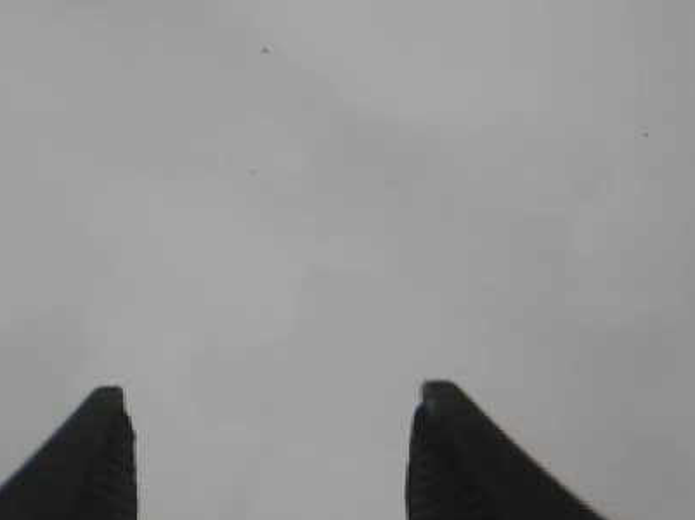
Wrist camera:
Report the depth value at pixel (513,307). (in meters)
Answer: about 0.307 m
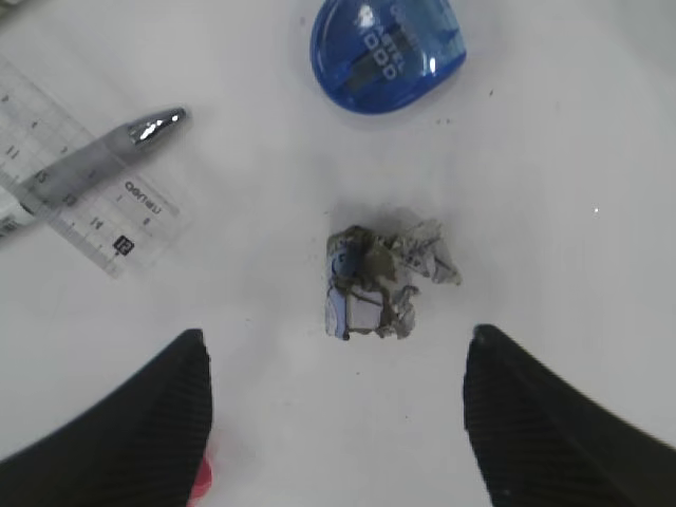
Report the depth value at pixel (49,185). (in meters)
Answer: about 0.153 m
